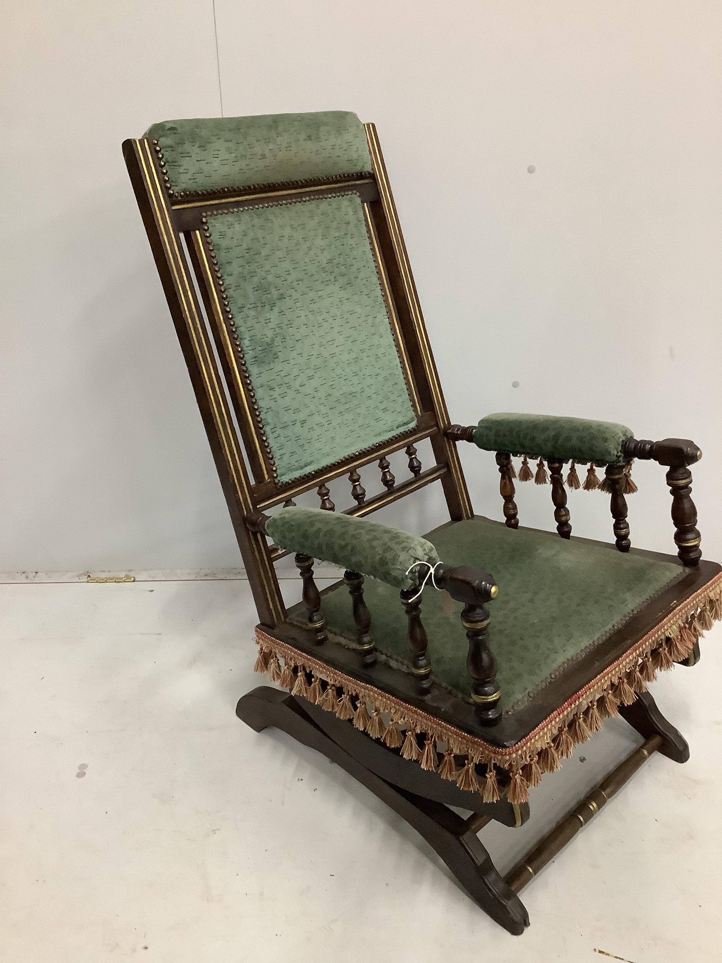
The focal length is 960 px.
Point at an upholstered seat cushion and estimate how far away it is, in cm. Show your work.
Position in the image: (524, 607)
Opposite edges: (293, 618), (682, 575)
Size in the image = √((682 - 293)² + (618 - 575)²) = 391 px
Real size ≈ 49.7 cm
Depth = focal length × real size / size in the image = 960 × 49.7 / 391 = 122.0 cm
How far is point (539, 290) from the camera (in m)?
1.648
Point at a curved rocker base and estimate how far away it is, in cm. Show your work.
Position in the image: (440, 794)
Opposite edges: (236, 712), (686, 759)
Size in the image = √((686 - 236)² + (759 - 712)²) = 452 px
Real size ≈ 58.7 cm
Depth = focal length × real size / size in the image = 960 × 58.7 / 452 = 124.7 cm
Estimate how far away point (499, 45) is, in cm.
151.4
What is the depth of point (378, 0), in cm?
152.5
